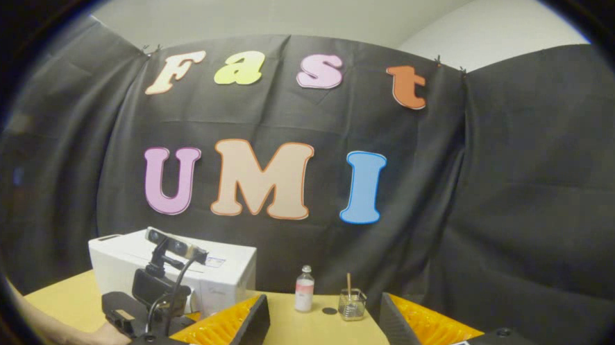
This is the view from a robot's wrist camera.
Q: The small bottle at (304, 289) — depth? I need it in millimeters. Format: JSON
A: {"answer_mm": 627}
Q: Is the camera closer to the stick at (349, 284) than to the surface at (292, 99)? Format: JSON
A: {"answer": true}
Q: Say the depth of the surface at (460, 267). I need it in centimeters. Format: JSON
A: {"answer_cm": 63.6}
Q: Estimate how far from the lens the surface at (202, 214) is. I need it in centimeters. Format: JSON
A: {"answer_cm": 77.0}
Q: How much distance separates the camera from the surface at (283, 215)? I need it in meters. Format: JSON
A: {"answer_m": 0.782}
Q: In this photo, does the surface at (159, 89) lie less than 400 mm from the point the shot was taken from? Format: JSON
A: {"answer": false}
